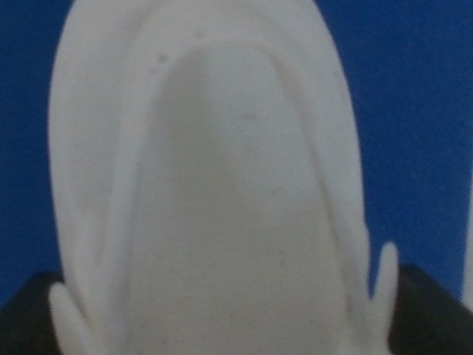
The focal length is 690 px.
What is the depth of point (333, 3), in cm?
13.8
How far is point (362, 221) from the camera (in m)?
0.141
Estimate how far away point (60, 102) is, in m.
0.129
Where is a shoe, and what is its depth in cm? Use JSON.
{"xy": [222, 325], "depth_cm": 11.9}
